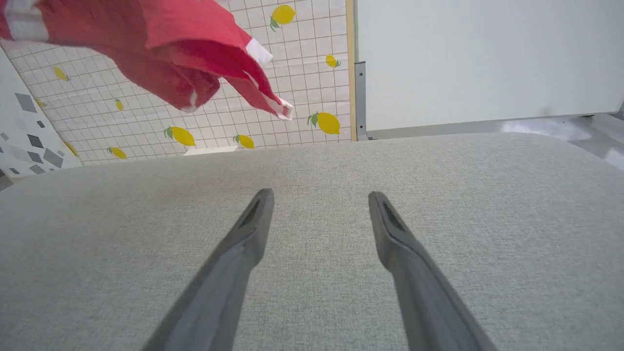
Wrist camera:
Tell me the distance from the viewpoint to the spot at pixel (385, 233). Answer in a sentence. The spot at pixel (385, 233) lies at roughly 0.08m from the camera.
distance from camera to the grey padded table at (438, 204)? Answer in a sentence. Seen from the camera, the grey padded table at (438, 204) lies at a depth of 0.24m.
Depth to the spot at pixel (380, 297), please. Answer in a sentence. Seen from the camera, the spot at pixel (380, 297) lies at a depth of 0.17m.
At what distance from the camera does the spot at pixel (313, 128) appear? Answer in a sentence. The spot at pixel (313, 128) lies at roughly 0.89m from the camera.
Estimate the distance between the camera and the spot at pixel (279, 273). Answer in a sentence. Looking through the camera, the spot at pixel (279, 273) is about 0.20m away.
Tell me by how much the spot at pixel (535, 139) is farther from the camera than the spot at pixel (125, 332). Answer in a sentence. The extra depth of the spot at pixel (535, 139) over the spot at pixel (125, 332) is 0.18m.
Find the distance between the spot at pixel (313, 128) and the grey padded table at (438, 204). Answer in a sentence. The Euclidean distance from the spot at pixel (313, 128) to the grey padded table at (438, 204) measures 0.69m.
